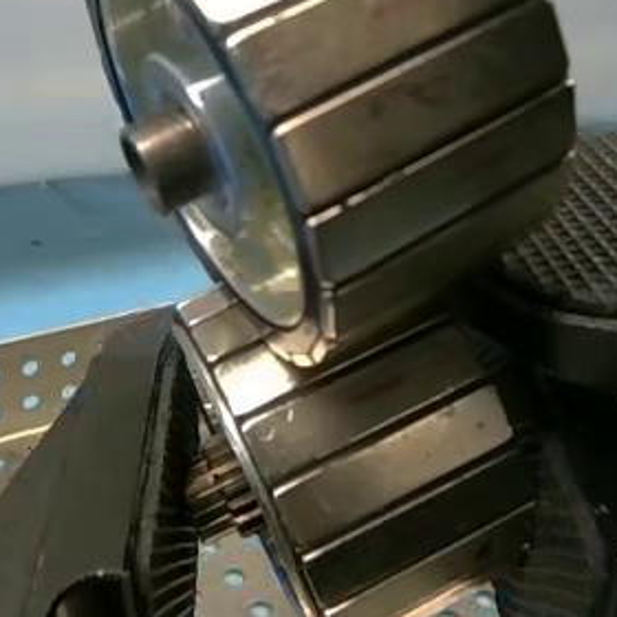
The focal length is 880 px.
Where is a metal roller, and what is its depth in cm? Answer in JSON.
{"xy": [327, 31], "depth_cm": 6.2}
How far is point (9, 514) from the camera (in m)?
0.067
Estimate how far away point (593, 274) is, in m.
0.069
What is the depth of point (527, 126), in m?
0.067
